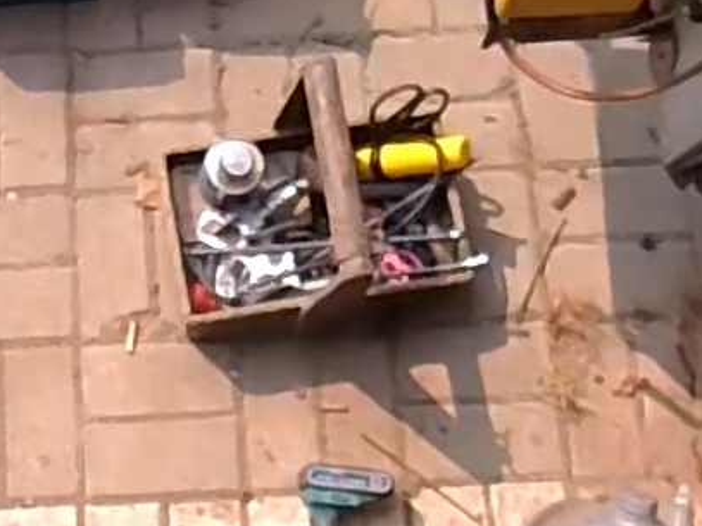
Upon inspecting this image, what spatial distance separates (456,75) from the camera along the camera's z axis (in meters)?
1.338

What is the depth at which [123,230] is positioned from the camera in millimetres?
1229

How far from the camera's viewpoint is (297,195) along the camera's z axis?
119.0 centimetres

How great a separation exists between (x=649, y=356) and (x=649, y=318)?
1.86 inches

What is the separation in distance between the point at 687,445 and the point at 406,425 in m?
0.327

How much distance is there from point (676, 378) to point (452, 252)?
31.5cm

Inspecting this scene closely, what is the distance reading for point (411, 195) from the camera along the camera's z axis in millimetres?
1181

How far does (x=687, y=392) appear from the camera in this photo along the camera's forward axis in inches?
50.98

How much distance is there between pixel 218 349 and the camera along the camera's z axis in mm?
1195

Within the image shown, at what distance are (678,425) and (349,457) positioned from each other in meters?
0.391

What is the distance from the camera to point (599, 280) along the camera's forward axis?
4.252ft

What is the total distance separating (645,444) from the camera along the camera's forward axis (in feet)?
4.150

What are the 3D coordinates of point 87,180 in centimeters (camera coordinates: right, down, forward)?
(-33.9, -10.7, 124.4)

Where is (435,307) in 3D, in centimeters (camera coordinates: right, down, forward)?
(9.8, 5.7, 126.8)

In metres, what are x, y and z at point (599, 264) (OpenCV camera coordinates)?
(0.295, 0.004, 1.301)

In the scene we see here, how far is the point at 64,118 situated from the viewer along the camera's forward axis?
1.255m
